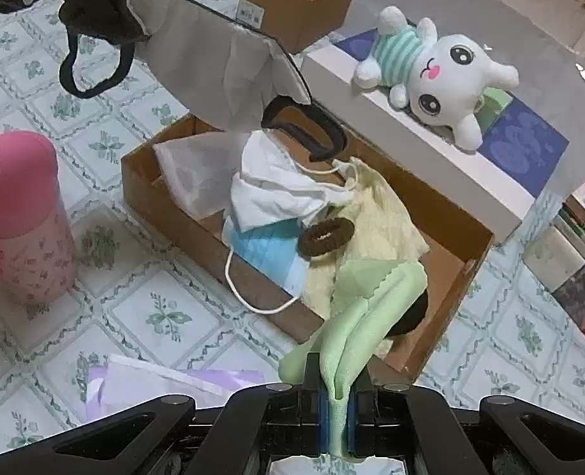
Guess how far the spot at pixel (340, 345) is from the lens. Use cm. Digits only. 11.8
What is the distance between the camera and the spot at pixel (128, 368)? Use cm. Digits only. 30.7
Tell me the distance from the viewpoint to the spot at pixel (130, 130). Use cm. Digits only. 53.2
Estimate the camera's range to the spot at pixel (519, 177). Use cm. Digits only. 56.3
